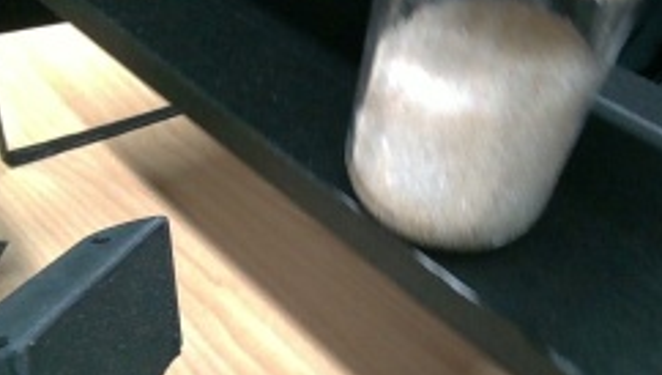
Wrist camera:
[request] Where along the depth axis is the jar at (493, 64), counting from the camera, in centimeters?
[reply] Its depth is about 13.0 centimeters.
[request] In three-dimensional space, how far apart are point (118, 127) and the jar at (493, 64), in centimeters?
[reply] They're about 33.0 centimeters apart.
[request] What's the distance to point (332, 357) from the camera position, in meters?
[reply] Close to 0.283 meters.
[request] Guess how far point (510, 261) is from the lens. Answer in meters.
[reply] Approximately 0.154 meters.
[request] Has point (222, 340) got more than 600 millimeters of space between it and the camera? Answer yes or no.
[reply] No.
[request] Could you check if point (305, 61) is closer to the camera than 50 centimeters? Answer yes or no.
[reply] Yes.
